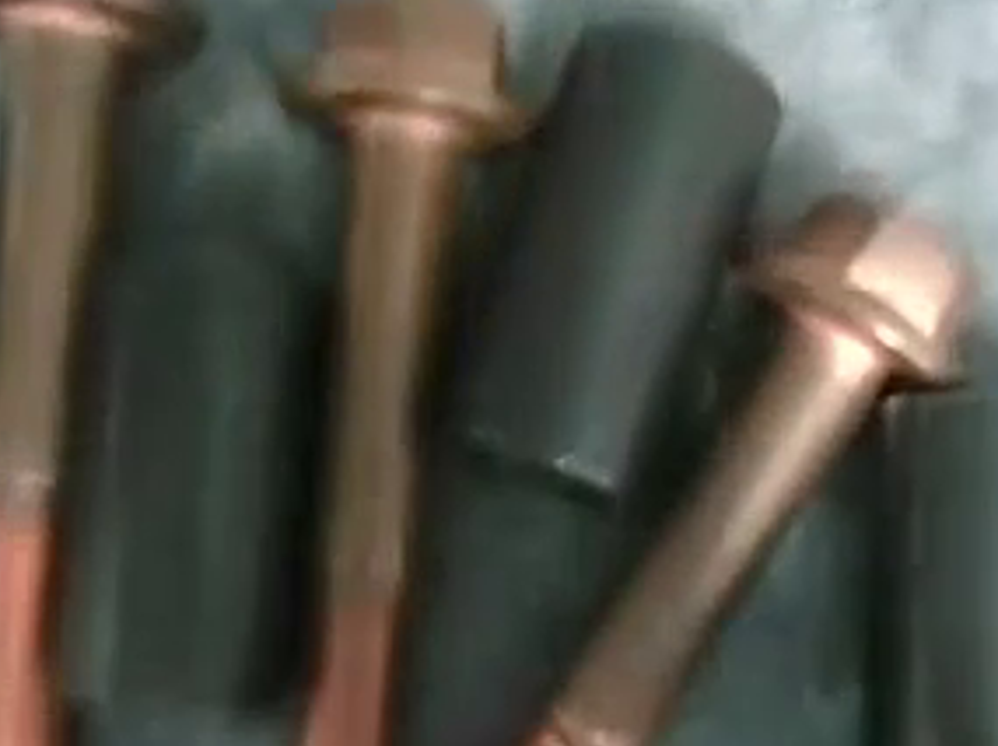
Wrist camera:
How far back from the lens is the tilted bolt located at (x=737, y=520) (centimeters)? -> 12.0 cm
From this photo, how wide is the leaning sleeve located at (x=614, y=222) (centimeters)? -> 1.6 cm
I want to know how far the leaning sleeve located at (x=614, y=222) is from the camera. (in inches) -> 4.6 in
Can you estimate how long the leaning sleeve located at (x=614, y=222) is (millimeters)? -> 35 mm
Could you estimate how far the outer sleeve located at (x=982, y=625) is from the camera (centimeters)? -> 11.4 cm
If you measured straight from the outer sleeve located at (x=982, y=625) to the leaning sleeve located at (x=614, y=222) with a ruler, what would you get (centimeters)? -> 4.0 cm
